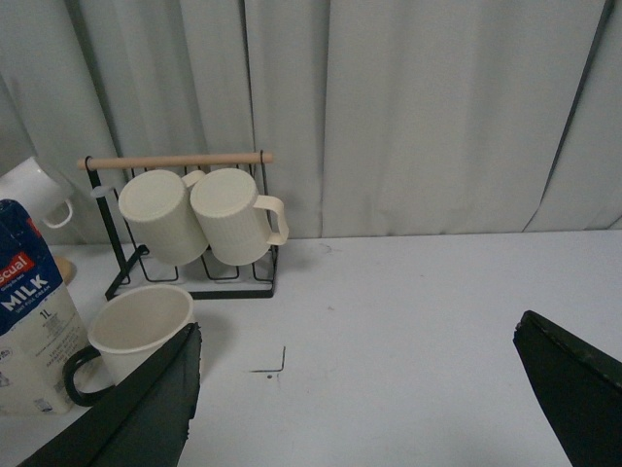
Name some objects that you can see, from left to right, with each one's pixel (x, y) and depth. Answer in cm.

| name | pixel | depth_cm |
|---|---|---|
| white mug | [38, 190] | 49.2 |
| blue milk carton | [41, 327] | 34.5 |
| white mug | [136, 323] | 40.7 |
| white mug | [155, 205] | 42.6 |
| black metal dish rack | [205, 278] | 55.3 |
| white mug | [227, 204] | 42.5 |

